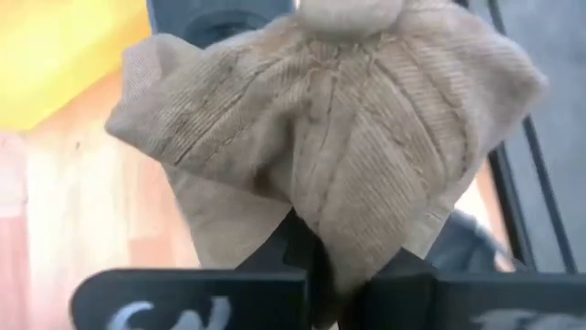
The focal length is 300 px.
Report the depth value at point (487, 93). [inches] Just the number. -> 3.0
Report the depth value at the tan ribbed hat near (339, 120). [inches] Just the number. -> 3.0
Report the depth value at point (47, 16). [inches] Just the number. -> 13.9
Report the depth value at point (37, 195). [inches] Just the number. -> 12.6
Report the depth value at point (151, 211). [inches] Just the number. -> 13.5
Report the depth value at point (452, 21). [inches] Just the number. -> 3.0
